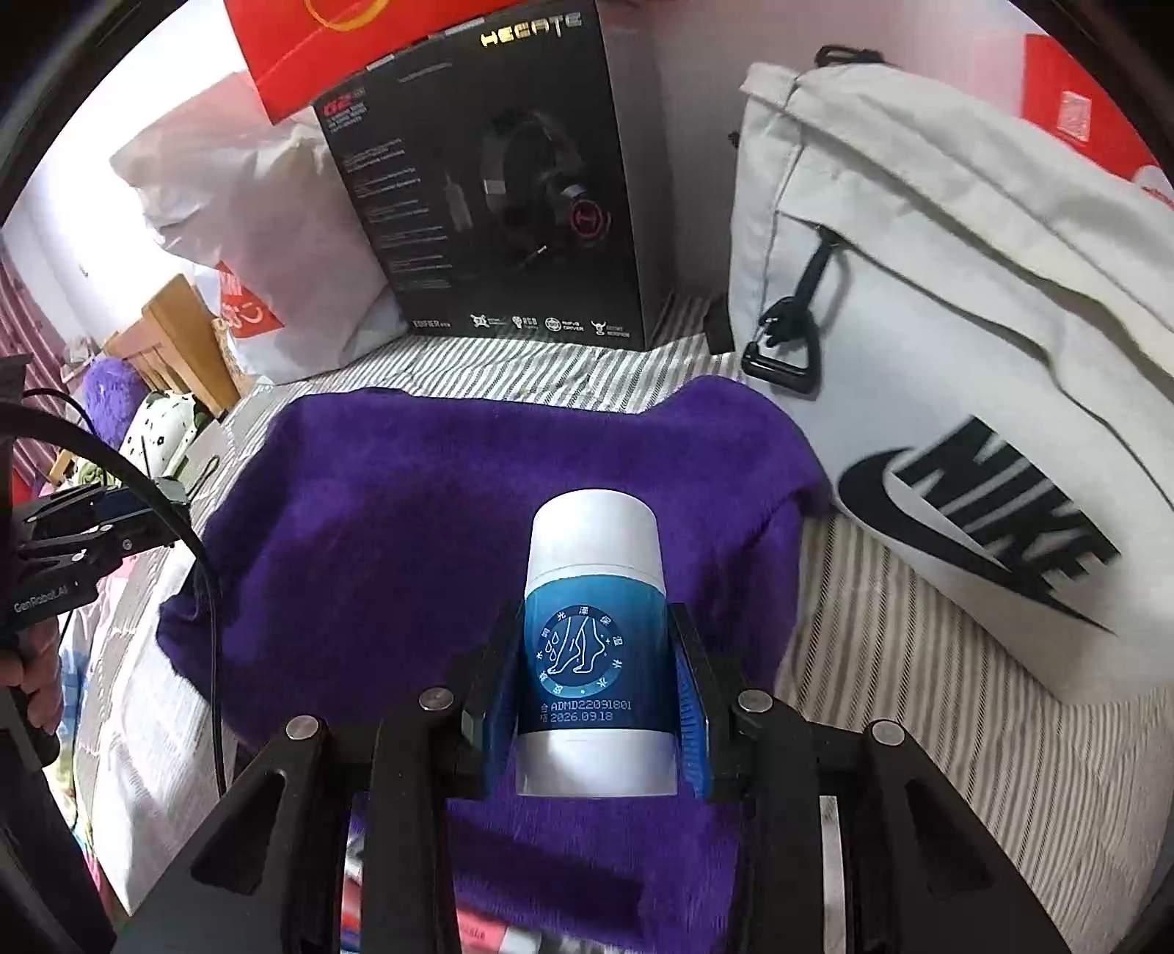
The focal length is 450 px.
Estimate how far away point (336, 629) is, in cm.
20.3
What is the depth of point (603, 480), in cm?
22.1
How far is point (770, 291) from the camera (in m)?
0.16
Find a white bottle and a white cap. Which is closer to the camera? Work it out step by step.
White bottle: pixel (596, 713), depth ≈ 8.3 cm
White cap: pixel (588, 531), depth ≈ 10.5 cm
Compare the depths: 8.3 < 10.5
Closer to the camera: white bottle
